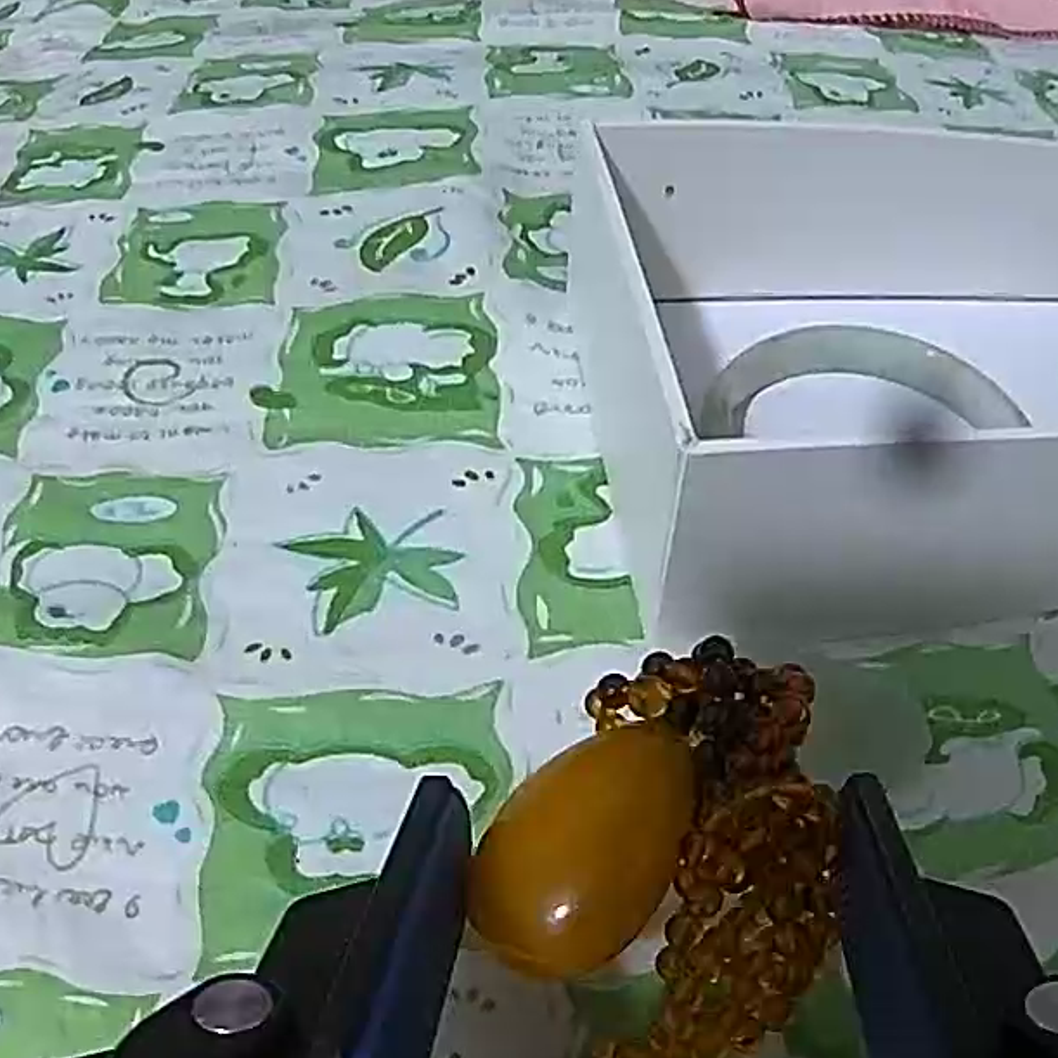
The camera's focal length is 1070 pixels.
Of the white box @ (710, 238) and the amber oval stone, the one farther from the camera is the white box.
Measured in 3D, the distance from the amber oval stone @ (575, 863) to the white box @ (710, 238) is 15.0 cm.
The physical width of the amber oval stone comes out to 2.0 cm.
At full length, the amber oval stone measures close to 3.1 cm.
